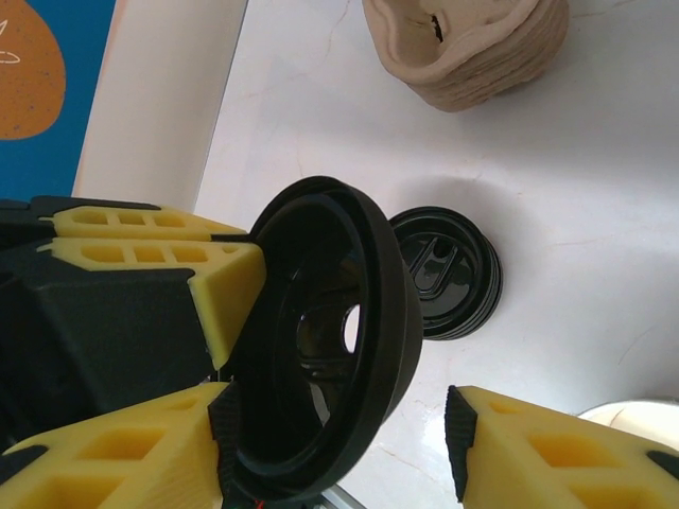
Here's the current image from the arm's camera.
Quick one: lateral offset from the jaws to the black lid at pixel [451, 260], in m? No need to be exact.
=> 0.07 m right
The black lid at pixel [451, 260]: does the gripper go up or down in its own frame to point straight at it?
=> down
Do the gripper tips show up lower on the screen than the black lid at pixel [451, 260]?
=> yes
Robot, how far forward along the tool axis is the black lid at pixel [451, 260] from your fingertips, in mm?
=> 185 mm
